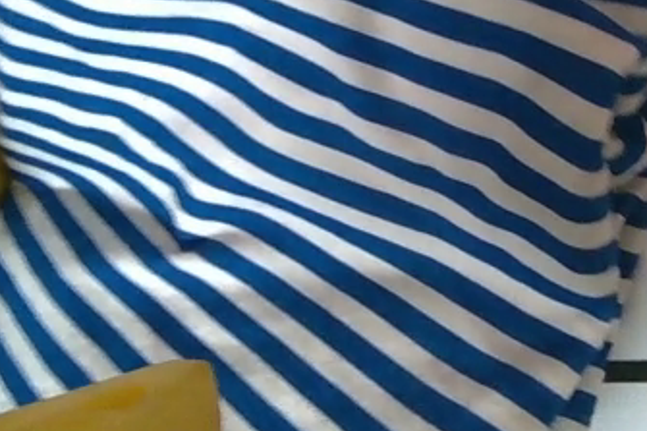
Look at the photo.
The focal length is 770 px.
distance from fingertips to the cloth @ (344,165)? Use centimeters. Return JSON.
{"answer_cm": 6.0}

